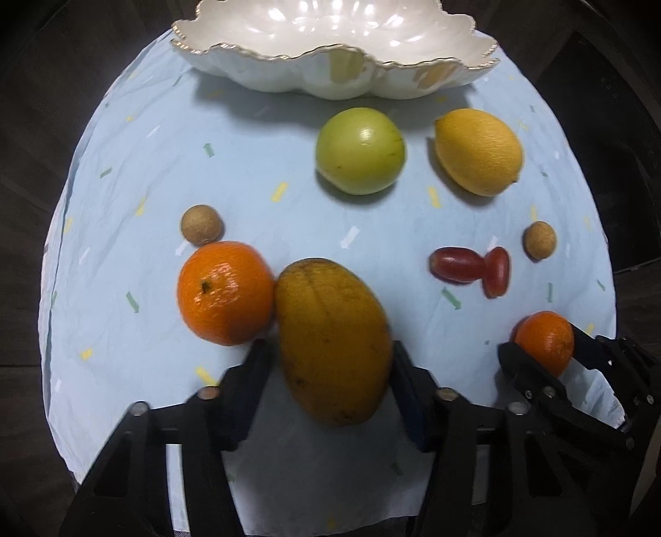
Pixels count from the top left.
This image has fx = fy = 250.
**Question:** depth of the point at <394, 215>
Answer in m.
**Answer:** That's 0.140 m.

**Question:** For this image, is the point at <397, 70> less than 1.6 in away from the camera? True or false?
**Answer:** False

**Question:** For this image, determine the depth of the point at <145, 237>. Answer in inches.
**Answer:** About 5.1 in from the camera.

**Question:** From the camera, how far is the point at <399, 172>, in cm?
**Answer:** About 12.1 cm.

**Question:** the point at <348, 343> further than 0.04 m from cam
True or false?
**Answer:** True

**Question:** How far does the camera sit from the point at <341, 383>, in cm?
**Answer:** 8.6 cm or so.

